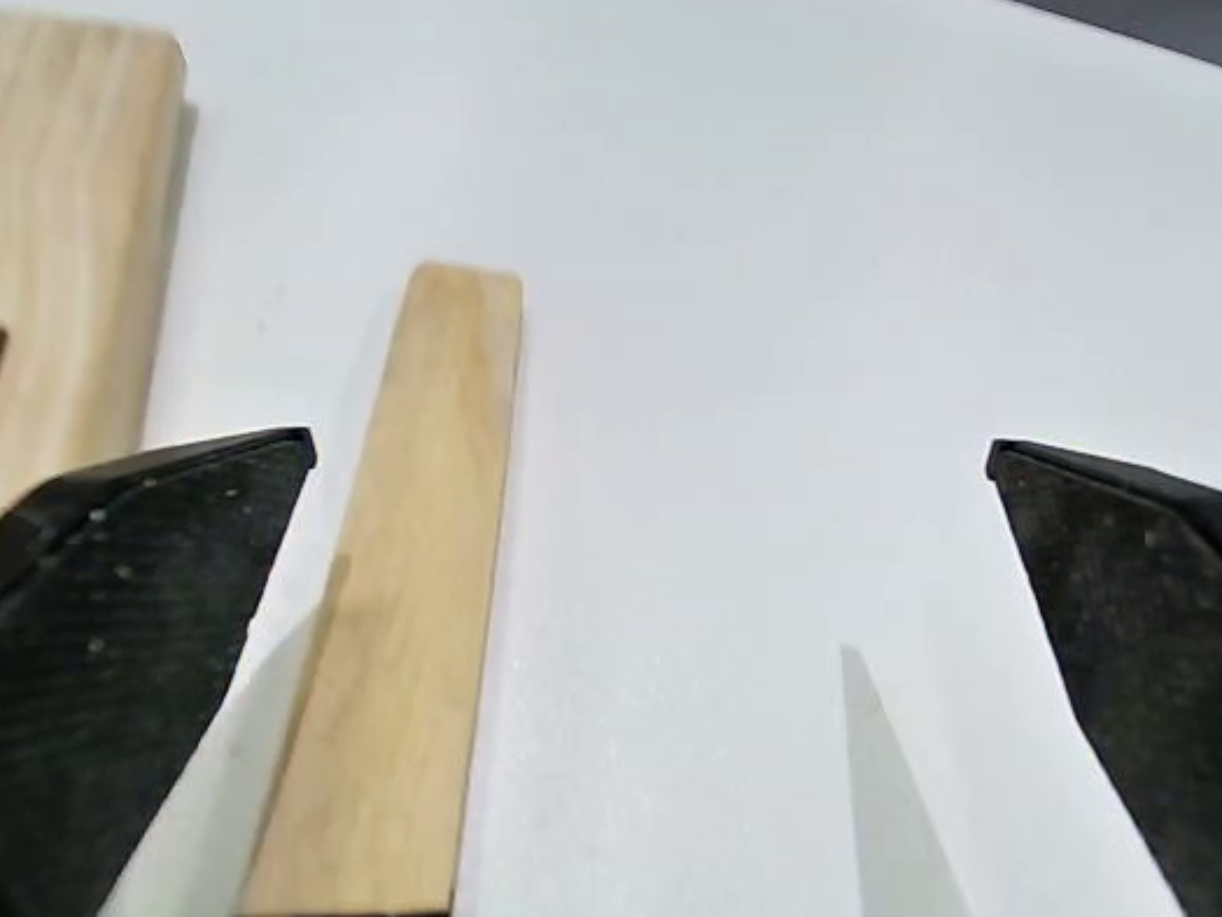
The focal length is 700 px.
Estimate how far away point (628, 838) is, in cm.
10.8
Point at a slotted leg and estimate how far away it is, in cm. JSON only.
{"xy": [45, 243], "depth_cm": 12.8}
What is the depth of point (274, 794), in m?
0.097
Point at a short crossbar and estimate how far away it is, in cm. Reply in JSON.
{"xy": [404, 568], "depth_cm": 11.7}
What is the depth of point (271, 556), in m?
0.090
